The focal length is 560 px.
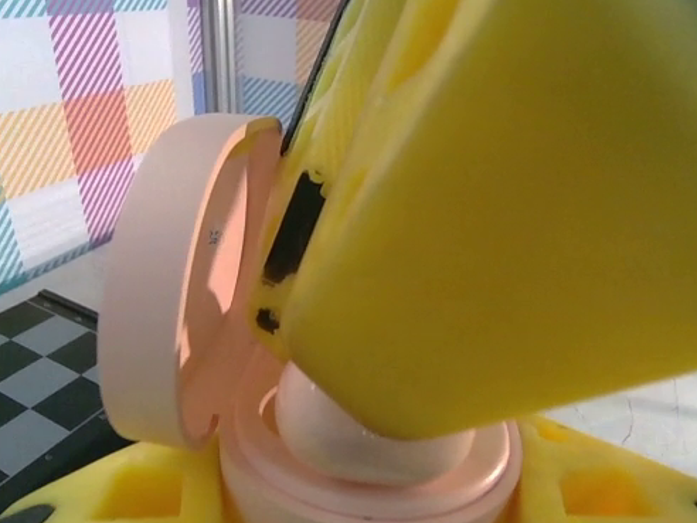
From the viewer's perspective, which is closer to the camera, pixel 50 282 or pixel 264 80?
pixel 50 282

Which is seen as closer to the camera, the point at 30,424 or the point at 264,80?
the point at 30,424

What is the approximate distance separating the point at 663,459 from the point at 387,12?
0.457 metres

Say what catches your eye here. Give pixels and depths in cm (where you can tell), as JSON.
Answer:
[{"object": "pink earbud", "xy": [376, 447]}, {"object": "pink charging case", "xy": [349, 516], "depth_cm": 5.8}]

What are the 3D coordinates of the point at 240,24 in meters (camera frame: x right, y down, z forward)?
(-0.154, -0.338, 0.782)

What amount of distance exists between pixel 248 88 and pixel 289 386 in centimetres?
81.3

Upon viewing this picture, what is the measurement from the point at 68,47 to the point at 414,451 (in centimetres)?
67.5

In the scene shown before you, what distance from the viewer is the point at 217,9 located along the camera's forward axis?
2.483 ft

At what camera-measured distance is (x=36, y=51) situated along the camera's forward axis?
0.571 meters

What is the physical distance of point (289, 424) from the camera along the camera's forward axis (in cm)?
6.6

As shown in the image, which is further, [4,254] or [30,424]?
[4,254]

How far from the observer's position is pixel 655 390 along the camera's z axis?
487mm

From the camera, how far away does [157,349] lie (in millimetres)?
57

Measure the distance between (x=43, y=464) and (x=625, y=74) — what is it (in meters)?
0.394

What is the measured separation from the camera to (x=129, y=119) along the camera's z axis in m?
0.705

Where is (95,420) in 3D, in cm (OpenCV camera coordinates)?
(-16.6, 10.4, 37.5)

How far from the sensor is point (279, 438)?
2.66 inches

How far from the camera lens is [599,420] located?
0.451 metres
